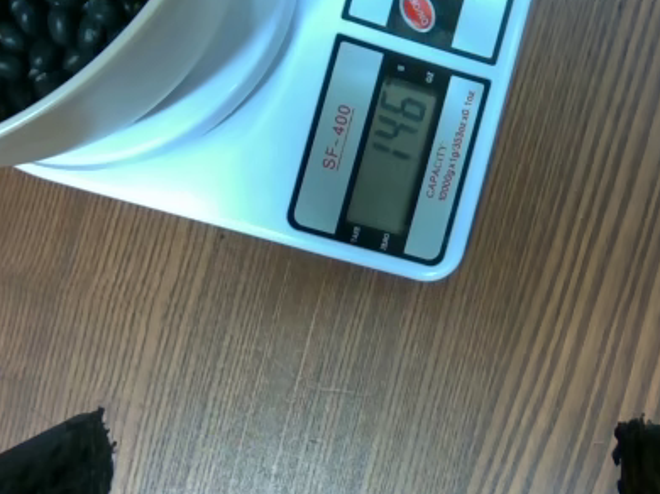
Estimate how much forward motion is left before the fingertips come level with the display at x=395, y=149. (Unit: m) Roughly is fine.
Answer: 0.11 metres.
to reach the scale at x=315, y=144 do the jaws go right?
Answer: No.
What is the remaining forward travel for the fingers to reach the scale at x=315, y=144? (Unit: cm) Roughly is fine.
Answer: 11 centimetres.
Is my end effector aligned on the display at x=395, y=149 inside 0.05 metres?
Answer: Yes.
